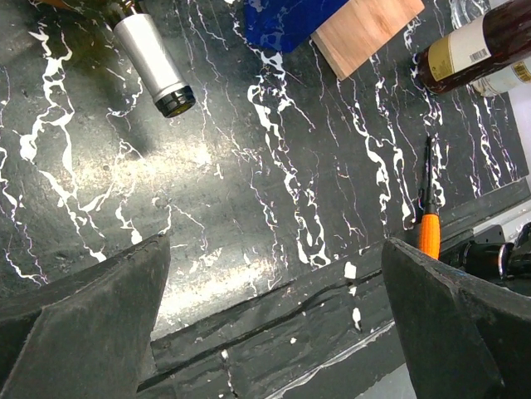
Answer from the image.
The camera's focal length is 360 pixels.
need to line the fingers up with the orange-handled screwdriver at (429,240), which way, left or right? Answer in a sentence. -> The orange-handled screwdriver at (429,240) lies to the gripper's right.
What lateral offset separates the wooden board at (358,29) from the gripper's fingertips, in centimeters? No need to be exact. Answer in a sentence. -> Laterally, the wooden board at (358,29) lies away from the gripper tips by 10 cm to the right.
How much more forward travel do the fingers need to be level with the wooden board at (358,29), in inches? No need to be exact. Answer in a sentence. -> The wooden board at (358,29) lies ahead of the gripper tips, along the gripper axis, by 15 in.
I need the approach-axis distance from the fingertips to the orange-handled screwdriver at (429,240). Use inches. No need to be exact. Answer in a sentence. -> The forward distance from the fingertips along the gripper's pointing direction to the orange-handled screwdriver at (429,240) is 7 in.
